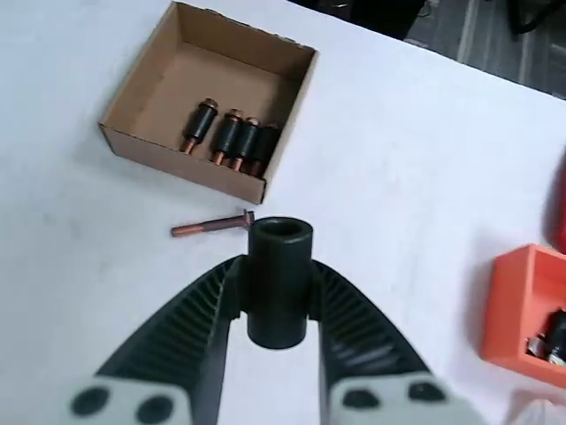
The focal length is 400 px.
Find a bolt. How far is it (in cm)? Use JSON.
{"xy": [212, 225], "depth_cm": 35.6}
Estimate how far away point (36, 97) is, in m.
0.387
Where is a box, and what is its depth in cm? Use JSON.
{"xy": [177, 164], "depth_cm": 35.5}
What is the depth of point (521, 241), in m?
0.401
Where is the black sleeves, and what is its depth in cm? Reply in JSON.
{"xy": [231, 139], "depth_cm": 38.1}
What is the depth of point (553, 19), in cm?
145.8
